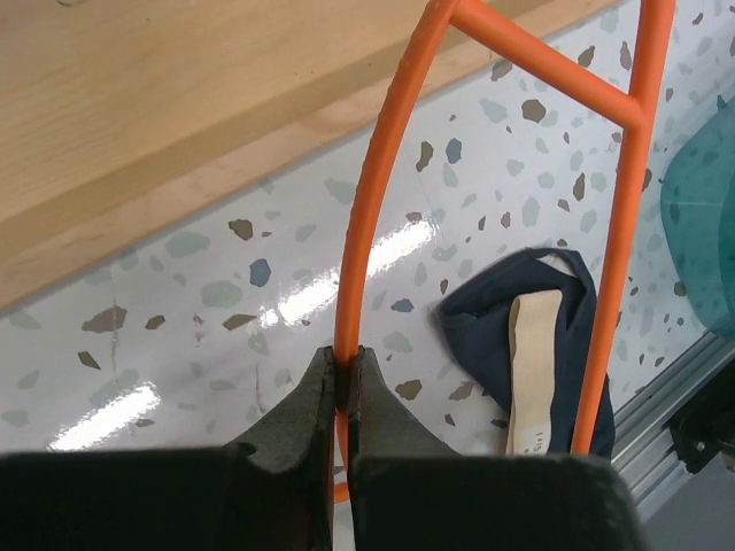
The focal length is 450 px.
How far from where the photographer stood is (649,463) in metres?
0.419

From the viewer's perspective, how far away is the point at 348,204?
0.267 m

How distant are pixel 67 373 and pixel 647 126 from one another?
0.264 m

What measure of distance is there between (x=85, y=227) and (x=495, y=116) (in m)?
0.247

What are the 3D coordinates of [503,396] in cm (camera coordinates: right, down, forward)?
(9.2, 8.4, 32.0)

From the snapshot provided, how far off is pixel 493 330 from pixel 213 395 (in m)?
0.185

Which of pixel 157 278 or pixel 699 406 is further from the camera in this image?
pixel 699 406

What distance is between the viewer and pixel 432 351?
12.04 inches

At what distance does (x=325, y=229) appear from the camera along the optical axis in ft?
0.866

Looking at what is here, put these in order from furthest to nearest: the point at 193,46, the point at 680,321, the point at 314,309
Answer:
1. the point at 680,321
2. the point at 314,309
3. the point at 193,46

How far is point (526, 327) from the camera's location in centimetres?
30.8

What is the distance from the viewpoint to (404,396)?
303 mm

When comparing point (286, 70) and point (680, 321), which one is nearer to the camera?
point (286, 70)

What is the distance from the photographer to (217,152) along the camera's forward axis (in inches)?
9.06

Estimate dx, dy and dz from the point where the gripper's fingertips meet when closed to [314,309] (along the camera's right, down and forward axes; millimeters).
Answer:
(-28, -6, 120)

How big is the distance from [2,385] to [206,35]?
0.646 feet

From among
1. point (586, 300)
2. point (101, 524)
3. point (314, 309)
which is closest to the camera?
point (101, 524)

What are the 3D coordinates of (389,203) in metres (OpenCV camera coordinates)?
(0.009, -0.047, 0.278)

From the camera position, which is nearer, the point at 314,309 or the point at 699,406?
the point at 314,309

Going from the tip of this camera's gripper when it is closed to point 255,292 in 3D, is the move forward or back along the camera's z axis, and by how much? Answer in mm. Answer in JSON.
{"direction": "forward", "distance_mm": 105}

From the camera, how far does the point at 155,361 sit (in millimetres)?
238

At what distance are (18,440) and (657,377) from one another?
0.474 m

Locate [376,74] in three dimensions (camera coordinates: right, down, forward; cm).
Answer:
(0.1, -11.8, 25.7)

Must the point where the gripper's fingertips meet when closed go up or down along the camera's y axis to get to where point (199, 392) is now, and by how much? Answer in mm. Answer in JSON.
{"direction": "down", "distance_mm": 39}

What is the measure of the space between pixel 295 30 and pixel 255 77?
34 millimetres

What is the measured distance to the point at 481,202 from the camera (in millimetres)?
303

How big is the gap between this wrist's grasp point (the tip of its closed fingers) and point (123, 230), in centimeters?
10.6
